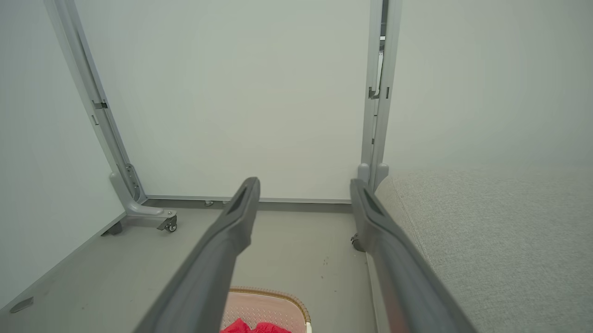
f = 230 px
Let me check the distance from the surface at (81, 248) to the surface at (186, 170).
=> Just about 42.1 cm.
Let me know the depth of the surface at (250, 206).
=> Maybe 9.4 cm.
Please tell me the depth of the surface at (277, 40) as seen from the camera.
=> 69.1 cm.
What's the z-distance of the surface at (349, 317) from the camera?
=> That's 55.9 cm.
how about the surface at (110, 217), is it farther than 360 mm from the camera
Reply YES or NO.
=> YES
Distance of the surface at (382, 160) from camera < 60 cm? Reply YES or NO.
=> NO
